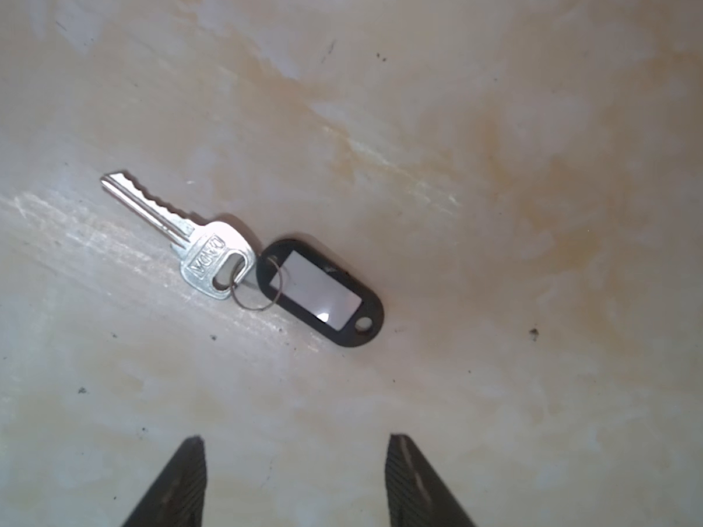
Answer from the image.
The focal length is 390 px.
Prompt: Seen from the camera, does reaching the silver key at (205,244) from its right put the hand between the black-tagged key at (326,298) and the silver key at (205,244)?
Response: yes

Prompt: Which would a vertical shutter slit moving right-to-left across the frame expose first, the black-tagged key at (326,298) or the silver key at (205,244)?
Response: the black-tagged key

